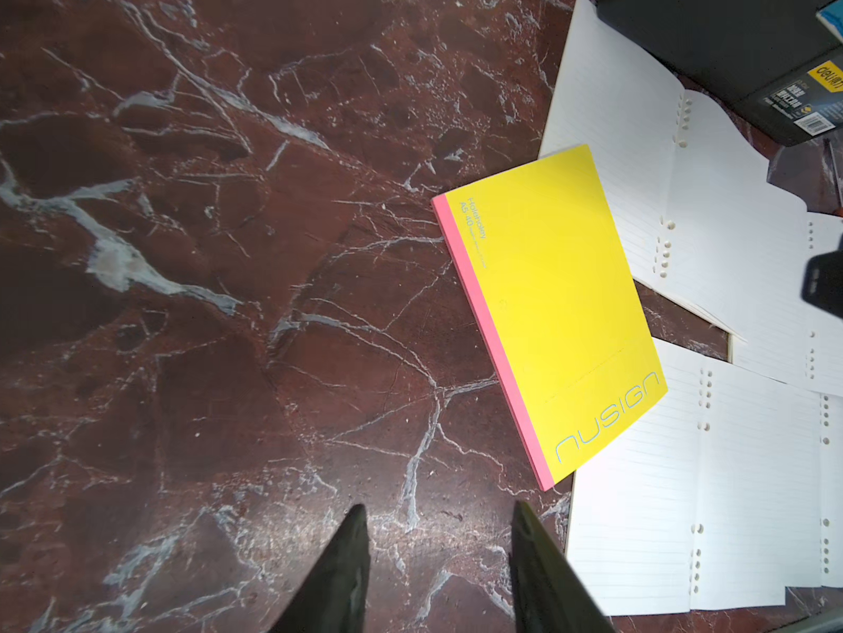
Q: Taking the top-left corner as the origin, which would have the minimum y pixel coordinate, the notebook or the loose lined sheets?
A: The notebook
Q: If you index the photo as a matrix with rows counted from the top, does the loose lined sheets sit in an earlier row than the notebook?
A: No
